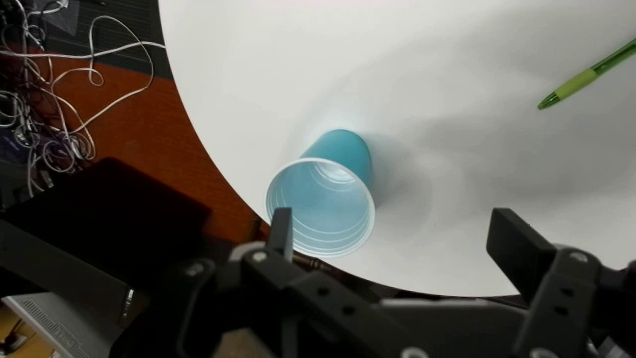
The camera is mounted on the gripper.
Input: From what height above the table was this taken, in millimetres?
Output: approx. 366 mm
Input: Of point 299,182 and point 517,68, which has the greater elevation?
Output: point 299,182
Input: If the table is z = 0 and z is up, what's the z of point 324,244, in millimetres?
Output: approx. 95 mm
